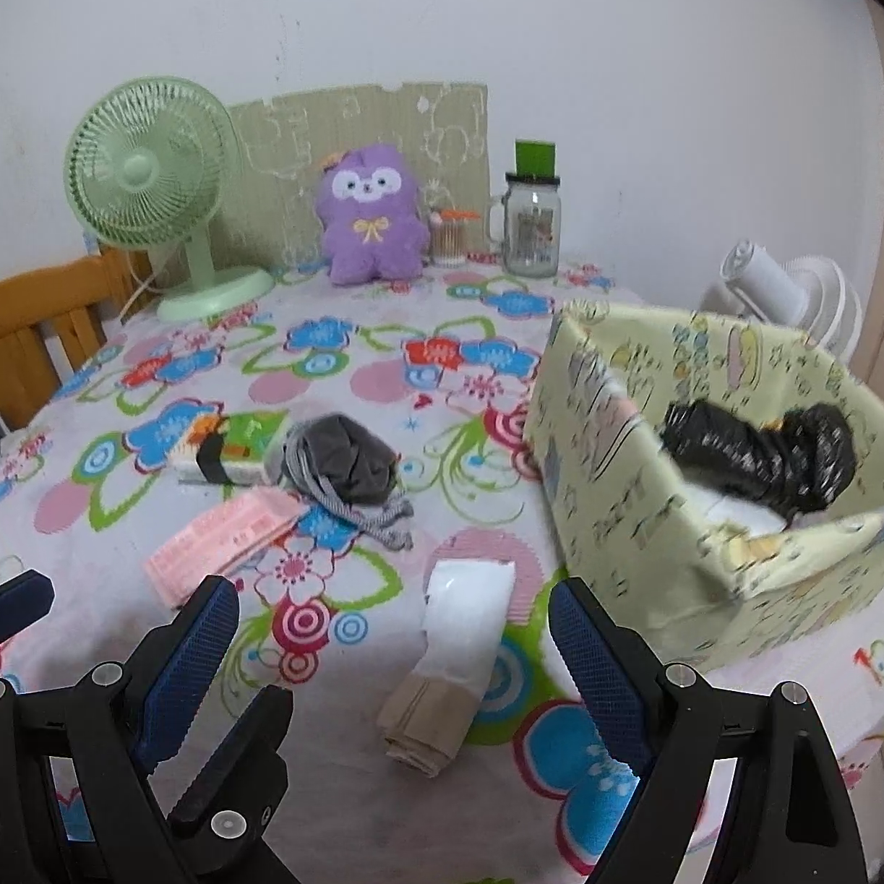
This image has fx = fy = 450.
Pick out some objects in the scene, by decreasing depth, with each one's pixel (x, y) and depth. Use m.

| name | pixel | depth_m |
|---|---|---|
| cotton swab container | [449, 245] | 0.559 |
| glass mason jar | [529, 244] | 0.497 |
| purple plush toy | [366, 205] | 0.490 |
| green electric fan | [152, 162] | 0.338 |
| pink packet | [223, 537] | 0.217 |
| gray drawstring pouch | [335, 460] | 0.208 |

